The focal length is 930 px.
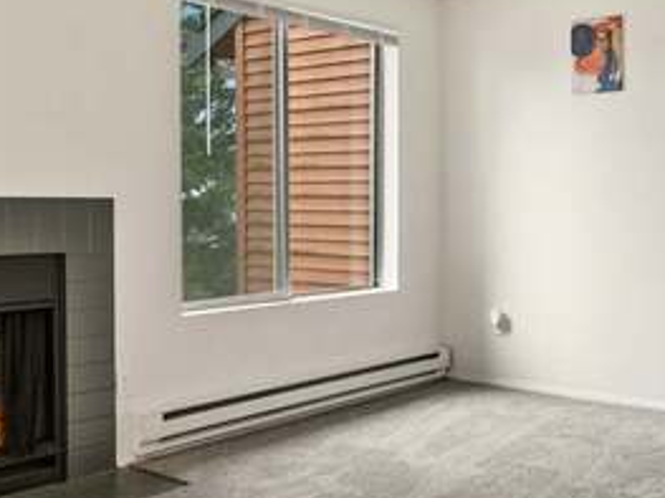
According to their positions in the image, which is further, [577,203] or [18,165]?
[577,203]

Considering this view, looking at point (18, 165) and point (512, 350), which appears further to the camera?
point (512, 350)

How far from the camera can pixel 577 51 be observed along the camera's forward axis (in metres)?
5.23

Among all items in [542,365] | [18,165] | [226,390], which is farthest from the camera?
[542,365]

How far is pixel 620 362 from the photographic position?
16.9 ft

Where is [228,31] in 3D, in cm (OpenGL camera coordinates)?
(-51, 110, -476)

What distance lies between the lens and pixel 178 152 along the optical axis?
14.6 ft

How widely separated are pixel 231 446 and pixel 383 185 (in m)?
1.93

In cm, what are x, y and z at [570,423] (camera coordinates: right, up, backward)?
(124, -90, -476)

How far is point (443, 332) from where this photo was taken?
6048 millimetres

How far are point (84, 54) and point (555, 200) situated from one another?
2779 mm

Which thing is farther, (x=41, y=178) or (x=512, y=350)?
(x=512, y=350)

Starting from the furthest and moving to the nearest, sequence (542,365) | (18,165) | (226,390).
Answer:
(542,365) → (226,390) → (18,165)

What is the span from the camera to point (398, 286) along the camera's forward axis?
18.7 ft

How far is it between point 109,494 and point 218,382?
963mm

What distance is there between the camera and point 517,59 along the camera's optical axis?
555 cm

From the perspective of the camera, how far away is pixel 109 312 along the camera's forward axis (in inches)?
165

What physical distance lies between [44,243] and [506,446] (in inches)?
88.0

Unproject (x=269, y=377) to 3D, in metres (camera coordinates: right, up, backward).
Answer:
(-0.31, -0.66, -4.93)

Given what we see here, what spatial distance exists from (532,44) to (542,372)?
78.1 inches

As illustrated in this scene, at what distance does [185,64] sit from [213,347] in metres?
1.37

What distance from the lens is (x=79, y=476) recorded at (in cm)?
408

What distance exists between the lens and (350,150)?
18.4 feet
